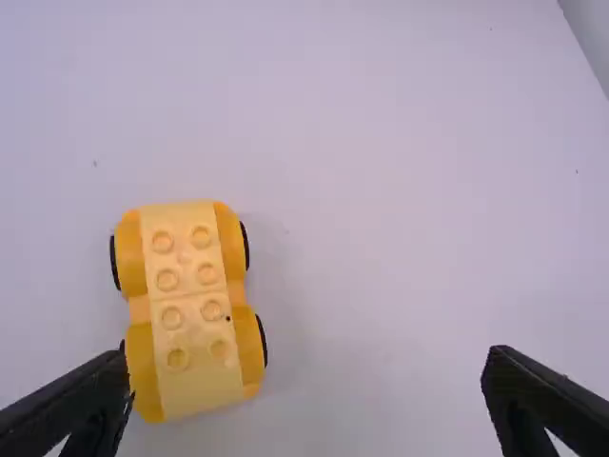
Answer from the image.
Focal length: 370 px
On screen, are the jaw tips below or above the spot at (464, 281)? below
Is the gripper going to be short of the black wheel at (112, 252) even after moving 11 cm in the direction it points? no
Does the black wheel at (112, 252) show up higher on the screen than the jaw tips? yes
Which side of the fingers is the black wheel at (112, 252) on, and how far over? 8.6 cm left
